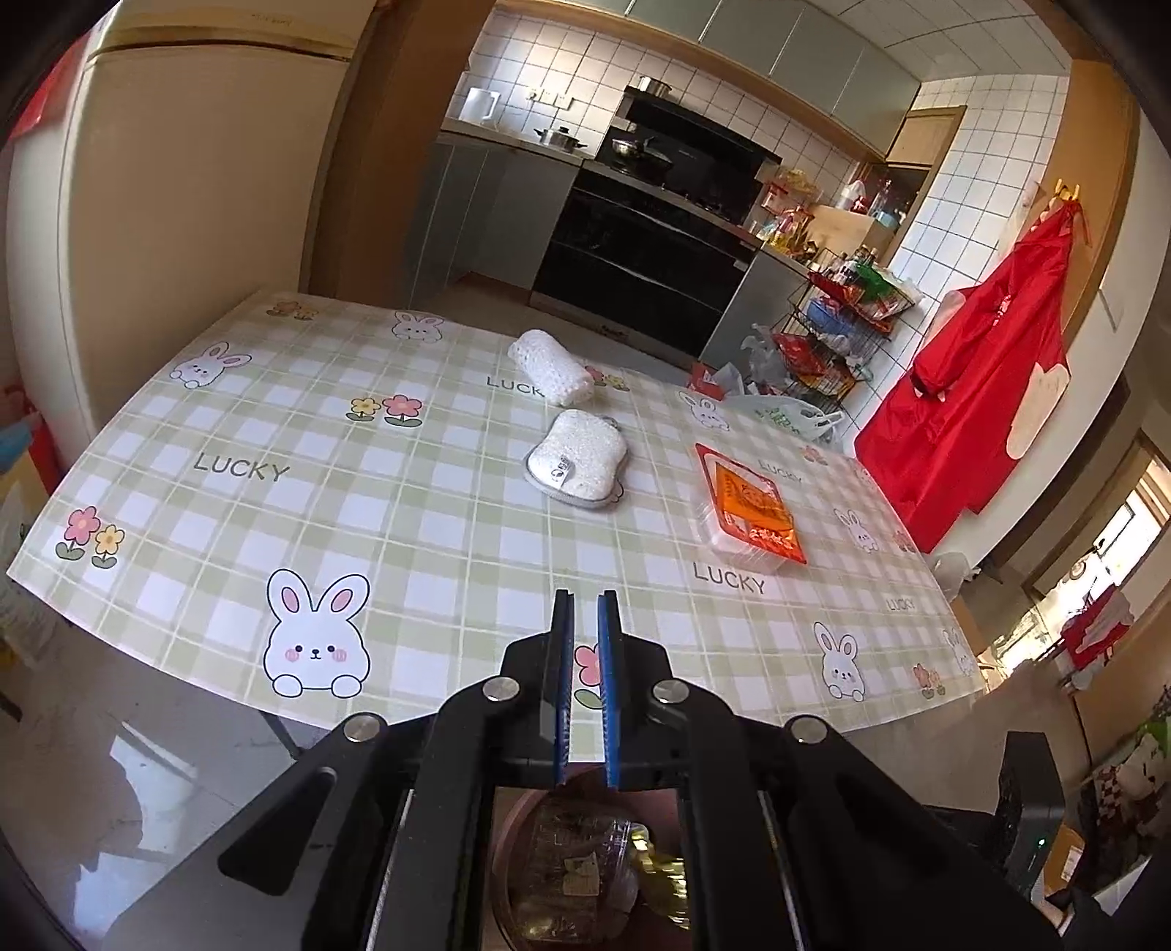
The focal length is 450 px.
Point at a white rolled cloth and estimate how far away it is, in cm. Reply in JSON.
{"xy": [552, 365], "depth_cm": 52.7}
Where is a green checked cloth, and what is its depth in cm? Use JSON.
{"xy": [365, 497], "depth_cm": 33.7}
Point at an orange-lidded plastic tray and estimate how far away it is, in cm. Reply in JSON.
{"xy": [751, 505], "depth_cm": 44.2}
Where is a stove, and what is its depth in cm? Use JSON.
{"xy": [643, 249], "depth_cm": 189.8}
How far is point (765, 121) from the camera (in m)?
1.767
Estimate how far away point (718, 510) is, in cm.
42.0
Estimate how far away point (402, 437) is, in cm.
40.5
